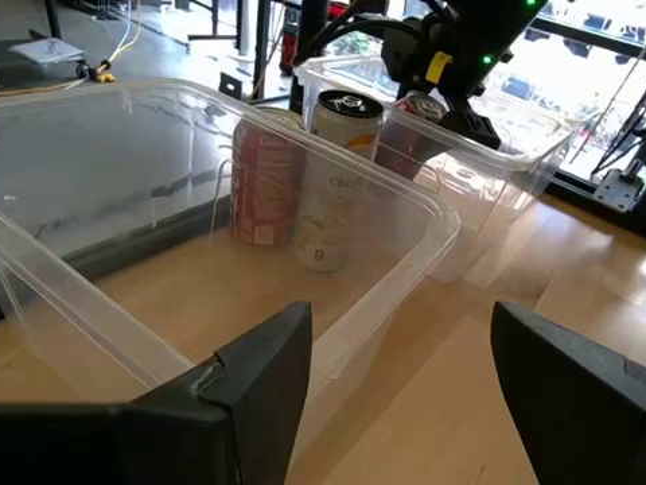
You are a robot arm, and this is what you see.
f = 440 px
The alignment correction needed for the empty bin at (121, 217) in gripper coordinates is 20.2 cm to the left and 4.4 cm down.
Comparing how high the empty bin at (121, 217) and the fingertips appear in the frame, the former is higher.
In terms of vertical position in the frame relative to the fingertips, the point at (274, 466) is further down.
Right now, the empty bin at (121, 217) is 32.4 cm from the gripper tips.
